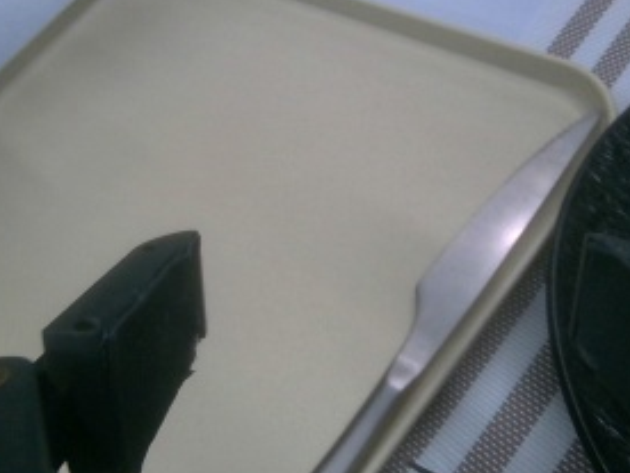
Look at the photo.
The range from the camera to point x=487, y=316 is 170 millimeters.
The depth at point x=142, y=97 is 304 millimeters.
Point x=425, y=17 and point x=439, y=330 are 156 millimeters apart.
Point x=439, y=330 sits 172 millimeters from the camera.
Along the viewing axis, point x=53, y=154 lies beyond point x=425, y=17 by 74 millimeters.
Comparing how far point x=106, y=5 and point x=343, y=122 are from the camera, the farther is point x=106, y=5.
